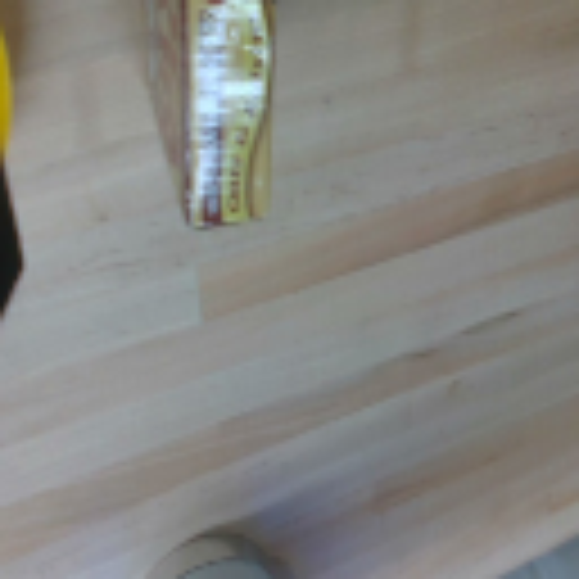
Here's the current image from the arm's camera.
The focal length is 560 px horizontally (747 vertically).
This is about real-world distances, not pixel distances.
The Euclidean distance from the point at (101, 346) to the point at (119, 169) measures 8.9 cm.
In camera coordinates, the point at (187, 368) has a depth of 38.5 cm.
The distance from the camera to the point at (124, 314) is 35.3 cm.
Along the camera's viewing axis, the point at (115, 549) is 41.9 cm out.
